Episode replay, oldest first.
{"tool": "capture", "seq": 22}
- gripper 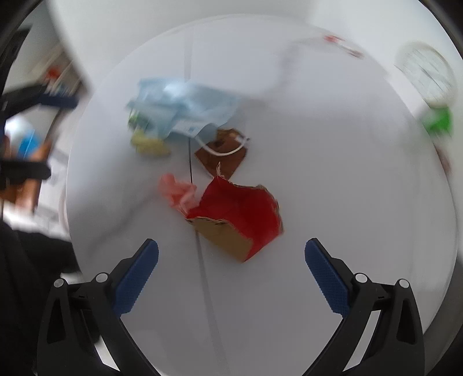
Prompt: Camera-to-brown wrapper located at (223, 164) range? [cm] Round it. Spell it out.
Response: twenty-one centimetres

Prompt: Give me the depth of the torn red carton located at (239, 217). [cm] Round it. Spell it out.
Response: seventeen centimetres

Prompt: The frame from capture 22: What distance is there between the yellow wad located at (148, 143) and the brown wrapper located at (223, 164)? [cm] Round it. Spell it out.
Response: ten centimetres

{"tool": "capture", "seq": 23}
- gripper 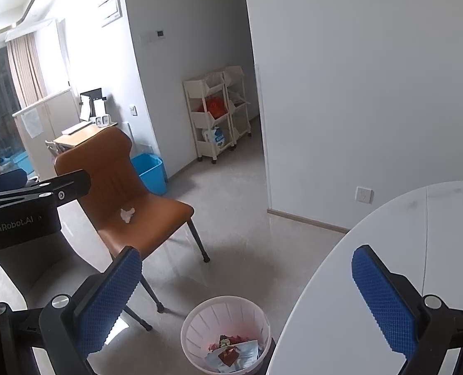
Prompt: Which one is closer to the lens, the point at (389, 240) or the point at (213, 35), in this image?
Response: the point at (389, 240)

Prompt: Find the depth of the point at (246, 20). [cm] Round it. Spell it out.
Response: two hundred seventy-two centimetres

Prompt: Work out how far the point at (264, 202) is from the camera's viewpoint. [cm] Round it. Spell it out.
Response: one hundred ninety-two centimetres

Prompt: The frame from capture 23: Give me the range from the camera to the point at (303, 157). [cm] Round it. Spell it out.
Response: one hundred forty centimetres

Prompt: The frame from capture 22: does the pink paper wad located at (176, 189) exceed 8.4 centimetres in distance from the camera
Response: yes

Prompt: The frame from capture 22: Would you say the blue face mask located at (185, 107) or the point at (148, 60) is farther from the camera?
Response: the point at (148, 60)

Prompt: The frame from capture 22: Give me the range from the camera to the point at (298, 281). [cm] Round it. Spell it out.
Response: eighteen centimetres

